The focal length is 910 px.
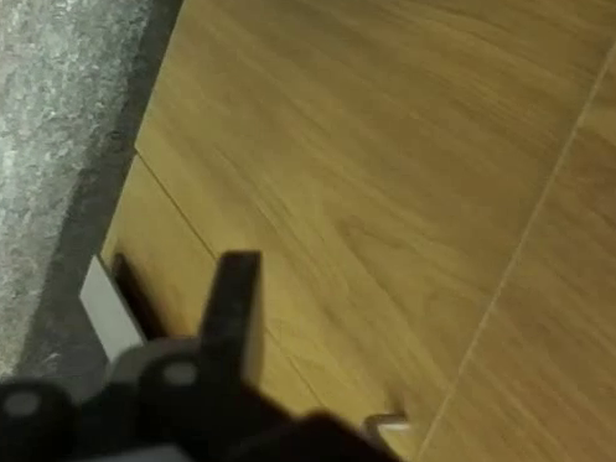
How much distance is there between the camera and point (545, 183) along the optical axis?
0.42m

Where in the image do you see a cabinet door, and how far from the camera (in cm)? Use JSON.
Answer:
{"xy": [394, 68], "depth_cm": 52.8}

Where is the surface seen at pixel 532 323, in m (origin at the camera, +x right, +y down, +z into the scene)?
(0.104, 0.043, 0.422)

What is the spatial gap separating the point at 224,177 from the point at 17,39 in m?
0.33

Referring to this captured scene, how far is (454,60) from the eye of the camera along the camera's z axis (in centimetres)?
48.6

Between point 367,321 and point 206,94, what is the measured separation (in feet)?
0.94

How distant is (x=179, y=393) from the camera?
11.3cm

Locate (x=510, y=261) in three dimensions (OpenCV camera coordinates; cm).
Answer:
(9.7, 1.5, 43.8)

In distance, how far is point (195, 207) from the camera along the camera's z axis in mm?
715

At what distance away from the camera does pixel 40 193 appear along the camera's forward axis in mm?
960

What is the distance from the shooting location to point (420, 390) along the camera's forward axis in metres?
0.48

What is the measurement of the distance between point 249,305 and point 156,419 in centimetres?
3.1

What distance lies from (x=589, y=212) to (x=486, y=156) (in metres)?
0.07

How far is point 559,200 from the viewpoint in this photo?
416 millimetres

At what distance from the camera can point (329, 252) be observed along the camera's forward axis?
1.838 ft

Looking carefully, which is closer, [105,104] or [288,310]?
[288,310]

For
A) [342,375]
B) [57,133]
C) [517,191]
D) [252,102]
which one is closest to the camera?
[517,191]

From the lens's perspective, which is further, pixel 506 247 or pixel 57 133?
pixel 57 133
